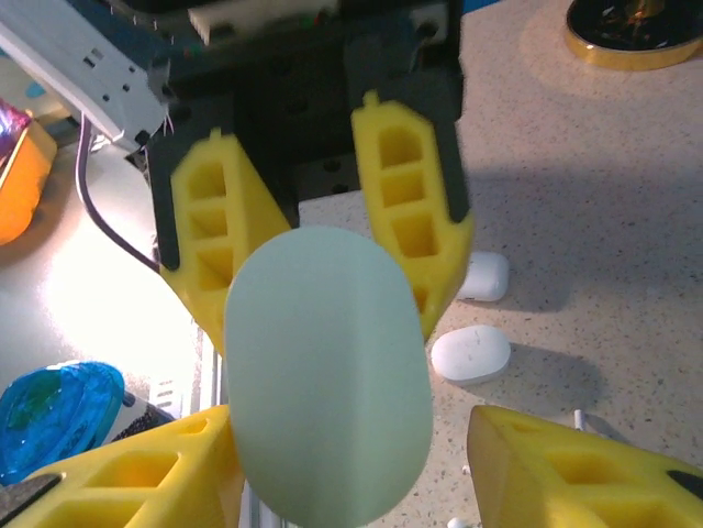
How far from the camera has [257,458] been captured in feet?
0.257

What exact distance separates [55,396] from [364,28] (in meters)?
0.344

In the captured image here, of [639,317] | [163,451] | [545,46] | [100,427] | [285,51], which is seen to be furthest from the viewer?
[545,46]

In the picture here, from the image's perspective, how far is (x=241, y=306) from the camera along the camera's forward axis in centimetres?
8.3

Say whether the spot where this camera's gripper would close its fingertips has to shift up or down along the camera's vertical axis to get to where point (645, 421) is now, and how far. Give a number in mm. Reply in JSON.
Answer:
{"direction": "down", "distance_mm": 70}

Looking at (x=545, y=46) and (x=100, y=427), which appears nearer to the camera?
(x=100, y=427)

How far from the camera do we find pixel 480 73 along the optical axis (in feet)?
1.705

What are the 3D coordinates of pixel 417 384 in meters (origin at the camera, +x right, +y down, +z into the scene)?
(0.013, 0.023, 0.084)

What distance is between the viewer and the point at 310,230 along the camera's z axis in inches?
3.45

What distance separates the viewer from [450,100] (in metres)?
0.108

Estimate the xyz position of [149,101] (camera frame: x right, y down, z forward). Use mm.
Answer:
(-170, -140, 358)

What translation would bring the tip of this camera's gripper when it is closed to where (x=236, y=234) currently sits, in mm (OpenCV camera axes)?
(-31, -43, 17)

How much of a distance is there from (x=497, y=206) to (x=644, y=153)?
0.465 feet

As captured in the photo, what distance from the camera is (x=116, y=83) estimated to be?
1.109 feet

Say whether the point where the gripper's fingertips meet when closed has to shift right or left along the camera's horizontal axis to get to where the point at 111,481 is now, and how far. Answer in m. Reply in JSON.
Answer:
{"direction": "left", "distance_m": 0.039}

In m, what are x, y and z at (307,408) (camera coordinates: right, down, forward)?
(-0.009, 0.026, 0.080)

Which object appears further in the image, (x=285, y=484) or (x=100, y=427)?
(x=100, y=427)

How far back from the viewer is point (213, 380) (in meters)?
0.407

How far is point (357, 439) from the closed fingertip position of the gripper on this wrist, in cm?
1.3

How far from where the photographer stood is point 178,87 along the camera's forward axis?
0.119m

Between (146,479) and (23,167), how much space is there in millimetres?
749

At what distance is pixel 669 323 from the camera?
0.316m

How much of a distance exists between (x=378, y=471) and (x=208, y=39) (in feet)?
0.391

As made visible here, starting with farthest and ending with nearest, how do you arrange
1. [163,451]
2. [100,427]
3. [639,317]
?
[639,317] > [100,427] > [163,451]

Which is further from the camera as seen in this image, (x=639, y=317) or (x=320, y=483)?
(x=639, y=317)

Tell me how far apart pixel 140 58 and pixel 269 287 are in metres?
0.358

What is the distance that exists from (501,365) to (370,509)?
10.15 inches
